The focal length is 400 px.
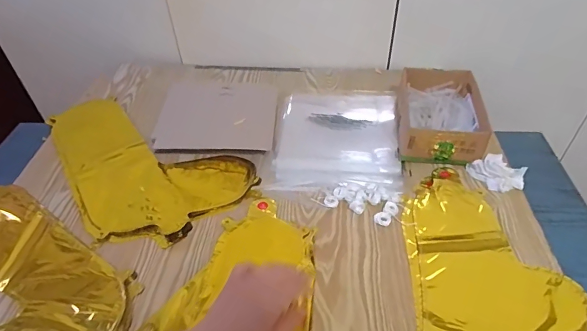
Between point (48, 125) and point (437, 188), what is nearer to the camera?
point (437, 188)

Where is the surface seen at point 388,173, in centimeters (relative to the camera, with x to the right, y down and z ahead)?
(15.3, 1.3, 63.5)

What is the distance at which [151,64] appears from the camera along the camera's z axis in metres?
0.899

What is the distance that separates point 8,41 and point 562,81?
1312 millimetres

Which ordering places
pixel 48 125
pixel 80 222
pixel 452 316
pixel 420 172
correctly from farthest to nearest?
pixel 48 125
pixel 420 172
pixel 80 222
pixel 452 316

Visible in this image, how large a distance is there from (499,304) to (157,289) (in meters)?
0.418

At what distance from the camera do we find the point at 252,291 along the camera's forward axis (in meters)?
0.404

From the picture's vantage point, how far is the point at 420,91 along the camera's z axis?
72.3 cm

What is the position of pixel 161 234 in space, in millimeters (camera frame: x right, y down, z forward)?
(-187, 98, 559)

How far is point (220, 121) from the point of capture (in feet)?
2.320

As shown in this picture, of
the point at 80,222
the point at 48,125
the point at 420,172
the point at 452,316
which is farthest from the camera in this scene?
the point at 48,125

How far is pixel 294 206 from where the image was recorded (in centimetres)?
59.6

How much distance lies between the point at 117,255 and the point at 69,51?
79.9cm

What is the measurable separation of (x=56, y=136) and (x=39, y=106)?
45.8 cm

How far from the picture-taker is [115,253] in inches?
21.30

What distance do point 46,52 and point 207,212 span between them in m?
0.804

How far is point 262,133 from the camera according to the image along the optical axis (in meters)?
0.694

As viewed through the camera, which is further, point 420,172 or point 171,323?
point 420,172

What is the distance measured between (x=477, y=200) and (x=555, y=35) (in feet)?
1.419

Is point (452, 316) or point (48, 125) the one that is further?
point (48, 125)

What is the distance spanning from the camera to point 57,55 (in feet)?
3.542

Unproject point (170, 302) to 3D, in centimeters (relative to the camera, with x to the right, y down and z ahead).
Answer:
(-15.2, 16.8, 48.7)

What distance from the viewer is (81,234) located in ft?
1.854
